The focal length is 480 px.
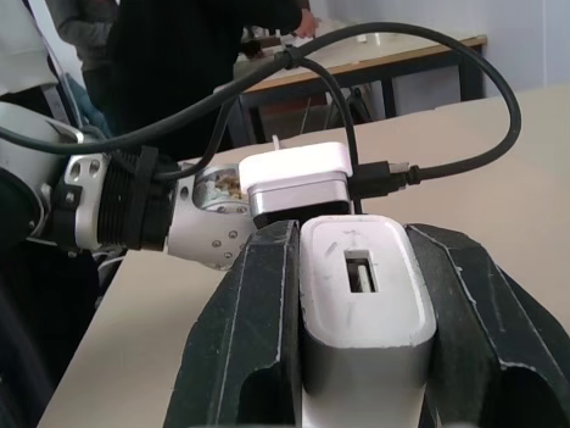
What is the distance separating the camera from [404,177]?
213 millimetres

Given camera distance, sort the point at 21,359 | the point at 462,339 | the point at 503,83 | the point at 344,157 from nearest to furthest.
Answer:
1. the point at 462,339
2. the point at 344,157
3. the point at 503,83
4. the point at 21,359

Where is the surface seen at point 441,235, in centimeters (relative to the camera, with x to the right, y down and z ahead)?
(2.7, 0.4, 8.3)

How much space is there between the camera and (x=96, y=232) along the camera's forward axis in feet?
0.919

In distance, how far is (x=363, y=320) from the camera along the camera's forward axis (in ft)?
0.246

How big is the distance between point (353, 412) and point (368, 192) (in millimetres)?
140

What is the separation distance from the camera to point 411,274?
0.082m

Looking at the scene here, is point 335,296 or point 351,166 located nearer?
point 335,296

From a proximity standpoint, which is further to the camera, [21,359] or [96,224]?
[21,359]

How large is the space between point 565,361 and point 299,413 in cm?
3.5

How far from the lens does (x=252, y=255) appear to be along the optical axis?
0.078 m

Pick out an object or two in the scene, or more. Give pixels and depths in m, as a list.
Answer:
- charger (364, 290): 0.081 m

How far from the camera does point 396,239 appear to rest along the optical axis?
9.0cm

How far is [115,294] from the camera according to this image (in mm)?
391

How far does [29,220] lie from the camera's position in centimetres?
26.2

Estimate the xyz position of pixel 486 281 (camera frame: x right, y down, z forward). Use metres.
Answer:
(0.030, 0.010, 0.069)

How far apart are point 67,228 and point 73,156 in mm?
40
